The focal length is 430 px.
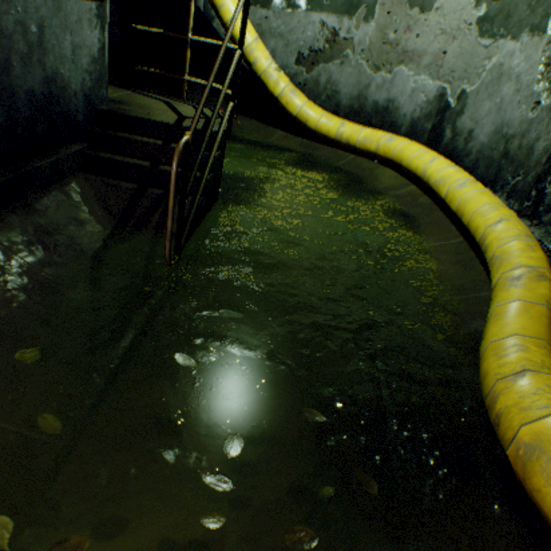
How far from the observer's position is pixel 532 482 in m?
1.82

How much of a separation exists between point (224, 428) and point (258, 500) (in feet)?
1.59

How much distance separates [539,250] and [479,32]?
4.06 m

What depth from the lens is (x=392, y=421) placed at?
259 cm

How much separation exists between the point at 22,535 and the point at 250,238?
377 cm

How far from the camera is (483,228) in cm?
446

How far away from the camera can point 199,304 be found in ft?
11.5

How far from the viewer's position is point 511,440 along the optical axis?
2.08 meters

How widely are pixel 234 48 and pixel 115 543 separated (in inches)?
205

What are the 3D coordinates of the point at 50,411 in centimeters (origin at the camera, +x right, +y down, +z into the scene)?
(-117, 70, 204)

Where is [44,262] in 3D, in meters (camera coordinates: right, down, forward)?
(-1.72, -0.10, 3.05)

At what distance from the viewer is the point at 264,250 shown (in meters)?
4.73

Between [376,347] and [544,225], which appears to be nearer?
[376,347]

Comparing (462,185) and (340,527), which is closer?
(340,527)

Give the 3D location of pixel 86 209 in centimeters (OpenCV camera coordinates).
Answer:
(-176, -61, 389)

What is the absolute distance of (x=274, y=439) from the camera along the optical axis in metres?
2.40

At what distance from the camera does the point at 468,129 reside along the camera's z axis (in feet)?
21.2

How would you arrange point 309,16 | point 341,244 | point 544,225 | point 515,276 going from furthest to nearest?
point 309,16 > point 341,244 > point 544,225 > point 515,276

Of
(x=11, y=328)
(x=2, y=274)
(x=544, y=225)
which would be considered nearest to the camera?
(x=11, y=328)

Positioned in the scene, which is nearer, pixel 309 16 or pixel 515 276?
pixel 515 276

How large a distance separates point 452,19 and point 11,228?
6.65 metres

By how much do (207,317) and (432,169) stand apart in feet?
14.1

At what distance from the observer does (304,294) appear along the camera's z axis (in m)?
4.04
